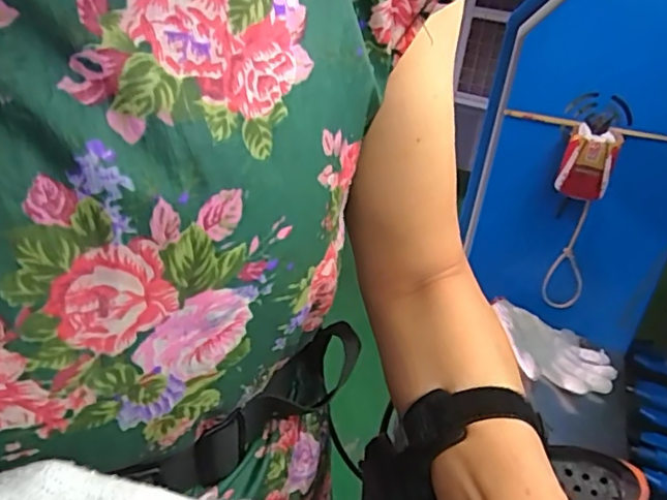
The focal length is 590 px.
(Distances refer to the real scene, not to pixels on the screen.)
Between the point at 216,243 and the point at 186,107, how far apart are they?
0.150ft

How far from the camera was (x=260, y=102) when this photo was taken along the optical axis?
192 mm

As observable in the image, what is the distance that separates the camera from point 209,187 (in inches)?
7.36

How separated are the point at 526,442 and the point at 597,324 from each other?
0.71 m

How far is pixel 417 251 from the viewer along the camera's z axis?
34.4 centimetres

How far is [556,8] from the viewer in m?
0.81

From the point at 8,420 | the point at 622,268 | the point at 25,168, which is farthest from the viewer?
the point at 622,268

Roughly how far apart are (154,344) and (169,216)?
5.0cm

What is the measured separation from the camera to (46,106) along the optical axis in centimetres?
16.0

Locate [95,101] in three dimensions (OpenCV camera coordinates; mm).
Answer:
(-68, -42, 167)

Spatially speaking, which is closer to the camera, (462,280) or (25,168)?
(25,168)

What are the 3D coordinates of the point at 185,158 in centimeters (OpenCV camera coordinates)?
(-4.5, -2.8, 17.9)

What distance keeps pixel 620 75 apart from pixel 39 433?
0.82 meters

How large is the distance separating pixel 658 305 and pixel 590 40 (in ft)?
1.36

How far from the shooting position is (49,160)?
0.17 meters

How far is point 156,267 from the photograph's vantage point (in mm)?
189

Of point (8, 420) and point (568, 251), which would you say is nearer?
point (8, 420)

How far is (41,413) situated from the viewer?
0.19 m

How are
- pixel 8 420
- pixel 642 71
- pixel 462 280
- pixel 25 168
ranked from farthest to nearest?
pixel 642 71
pixel 462 280
pixel 8 420
pixel 25 168

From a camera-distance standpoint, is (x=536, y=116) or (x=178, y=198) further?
(x=536, y=116)

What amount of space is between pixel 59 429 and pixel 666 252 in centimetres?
87.7

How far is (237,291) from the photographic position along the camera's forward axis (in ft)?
0.69

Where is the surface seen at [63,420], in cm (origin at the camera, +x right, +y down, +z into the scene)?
(-9.2, 5.8, 20.0)
